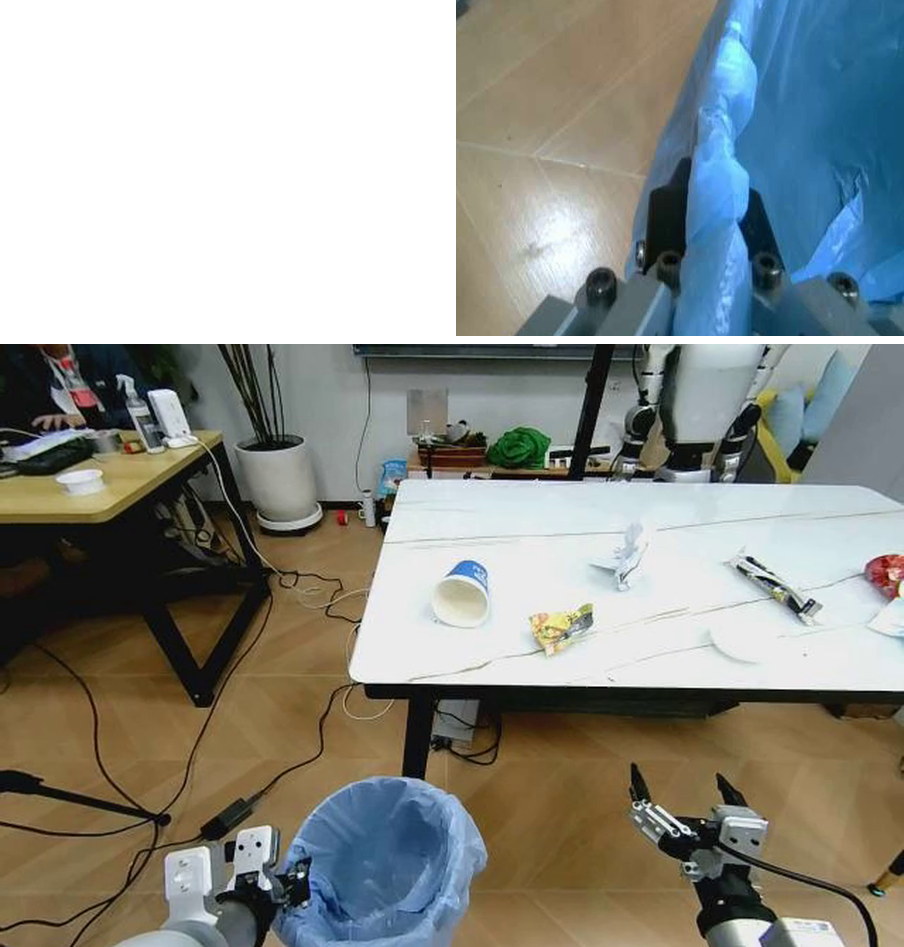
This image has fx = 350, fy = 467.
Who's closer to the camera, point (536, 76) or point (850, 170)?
point (850, 170)

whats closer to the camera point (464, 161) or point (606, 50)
point (464, 161)

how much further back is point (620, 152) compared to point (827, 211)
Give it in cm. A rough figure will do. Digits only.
45

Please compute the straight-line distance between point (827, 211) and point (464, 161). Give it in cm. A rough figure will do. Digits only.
64

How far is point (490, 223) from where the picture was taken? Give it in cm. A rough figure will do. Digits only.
62

